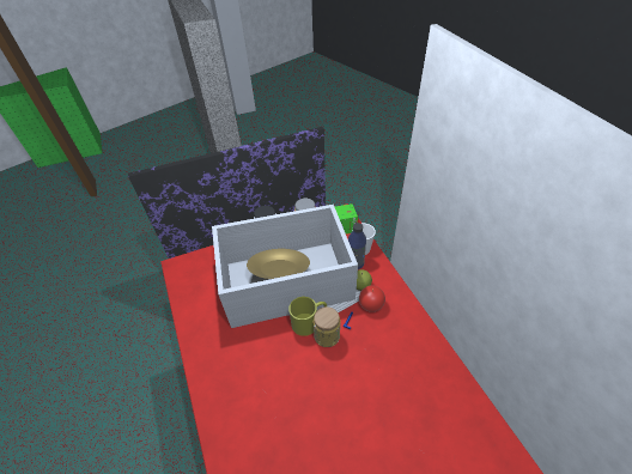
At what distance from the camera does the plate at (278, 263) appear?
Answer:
1230 mm.
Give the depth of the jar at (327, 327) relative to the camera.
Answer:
1013 mm.
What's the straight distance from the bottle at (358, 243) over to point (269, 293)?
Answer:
313 mm.
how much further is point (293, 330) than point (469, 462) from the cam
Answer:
253 mm.
